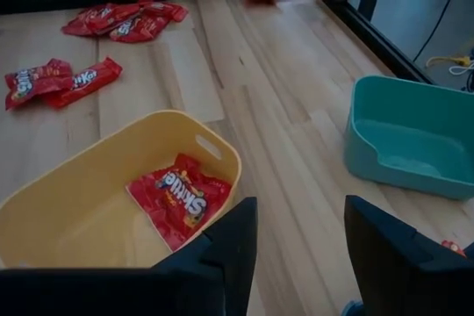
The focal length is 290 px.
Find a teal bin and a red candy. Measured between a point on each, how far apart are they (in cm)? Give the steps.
Teal bin: at (426, 130), depth ≈ 32.8 cm
Red candy: at (180, 196), depth ≈ 24.3 cm
Difference in the image plane ≈ 26.5 cm
Depth difference = 32.8 − 24.3 = 8.5 cm
Straight-line distance = √(difference in the image plane² + depth difference²) = √(26.5² + 8.5²) = 27.8 cm
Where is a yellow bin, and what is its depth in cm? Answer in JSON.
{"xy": [70, 222], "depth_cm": 23.4}
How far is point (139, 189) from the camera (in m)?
0.259
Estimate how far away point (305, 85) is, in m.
0.376
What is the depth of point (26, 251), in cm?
19.8
